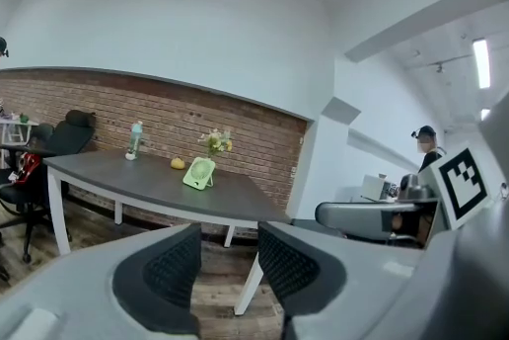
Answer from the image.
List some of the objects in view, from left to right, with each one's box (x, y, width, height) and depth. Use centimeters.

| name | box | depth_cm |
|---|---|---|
| white table | [45, 149, 245, 166] | 63.2 |
| light blue bottle | [125, 121, 18, 39] | 89.9 |
| green plastic fan | [182, 157, 33, 33] | 76.6 |
| yellow flower bouquet | [198, 128, 35, 30] | 96.0 |

